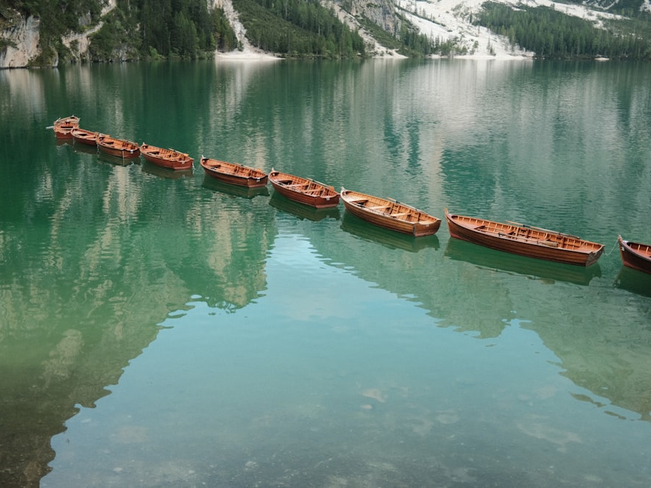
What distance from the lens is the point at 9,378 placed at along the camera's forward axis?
26.4 metres

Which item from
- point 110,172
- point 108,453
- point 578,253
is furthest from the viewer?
point 110,172

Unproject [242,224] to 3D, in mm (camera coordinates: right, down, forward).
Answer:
(-6307, -1453, 48542)

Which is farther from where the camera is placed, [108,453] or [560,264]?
[560,264]

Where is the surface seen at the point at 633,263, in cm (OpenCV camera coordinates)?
(1898, 117, 3928)

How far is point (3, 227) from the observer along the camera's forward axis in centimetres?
4663

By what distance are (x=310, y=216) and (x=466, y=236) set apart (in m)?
13.0

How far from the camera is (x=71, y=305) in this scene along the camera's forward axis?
33.8 m

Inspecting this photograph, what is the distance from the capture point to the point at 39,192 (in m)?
56.2

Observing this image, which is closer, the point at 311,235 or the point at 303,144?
the point at 311,235

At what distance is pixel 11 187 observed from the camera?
57610 millimetres

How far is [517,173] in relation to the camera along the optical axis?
6515cm

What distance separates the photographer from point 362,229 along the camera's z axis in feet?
157

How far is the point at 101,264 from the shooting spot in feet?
130

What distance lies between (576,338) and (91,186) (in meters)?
44.7

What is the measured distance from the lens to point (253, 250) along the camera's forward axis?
42.8 metres

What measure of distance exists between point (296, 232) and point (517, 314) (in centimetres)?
1879

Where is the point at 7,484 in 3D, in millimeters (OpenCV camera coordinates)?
(-10089, 7646, 20236)

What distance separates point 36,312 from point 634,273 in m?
34.6

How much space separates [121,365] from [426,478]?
47.4ft

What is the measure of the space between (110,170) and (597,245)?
47.4 metres

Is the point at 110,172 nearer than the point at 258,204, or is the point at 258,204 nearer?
the point at 258,204

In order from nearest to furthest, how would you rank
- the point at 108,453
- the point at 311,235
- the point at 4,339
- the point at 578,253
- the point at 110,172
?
the point at 108,453
the point at 4,339
the point at 578,253
the point at 311,235
the point at 110,172
